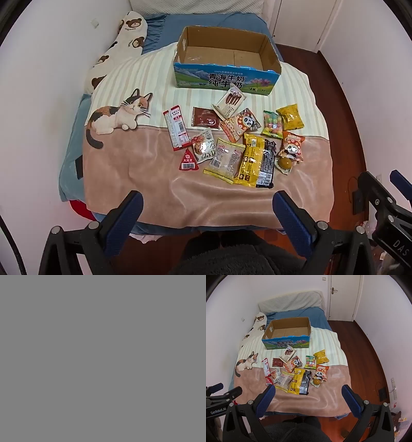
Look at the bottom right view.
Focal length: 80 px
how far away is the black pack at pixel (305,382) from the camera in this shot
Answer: Around 44.6 cm.
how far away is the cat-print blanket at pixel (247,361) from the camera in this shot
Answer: Around 51.3 cm.
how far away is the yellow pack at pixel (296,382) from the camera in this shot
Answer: Around 44.4 cm.
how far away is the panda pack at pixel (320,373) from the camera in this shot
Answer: Around 46.4 cm.
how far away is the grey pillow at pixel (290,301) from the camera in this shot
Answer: Around 135.9 cm.
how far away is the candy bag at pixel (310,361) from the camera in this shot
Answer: Around 51.5 cm.
